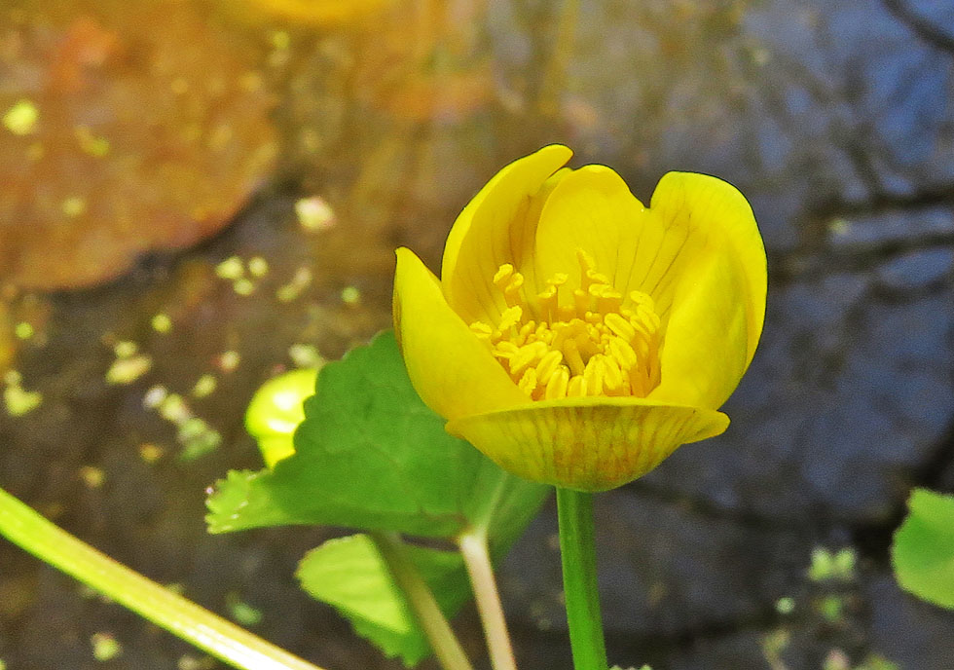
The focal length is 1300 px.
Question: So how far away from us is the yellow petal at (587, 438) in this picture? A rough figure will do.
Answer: Its depth is about 101 millimetres.

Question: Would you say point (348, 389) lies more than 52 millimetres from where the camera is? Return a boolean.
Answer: true

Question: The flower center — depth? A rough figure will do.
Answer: It's roughly 119 millimetres from the lens.

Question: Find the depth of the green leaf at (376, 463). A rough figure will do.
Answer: 129 millimetres or so.

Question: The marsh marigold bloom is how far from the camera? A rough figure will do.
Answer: The marsh marigold bloom sits about 120 millimetres away.

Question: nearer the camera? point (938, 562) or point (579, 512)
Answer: Point (579, 512) is nearer.

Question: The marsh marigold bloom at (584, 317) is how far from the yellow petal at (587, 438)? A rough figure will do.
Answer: Close to 21 millimetres.

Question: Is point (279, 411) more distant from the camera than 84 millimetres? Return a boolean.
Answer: true

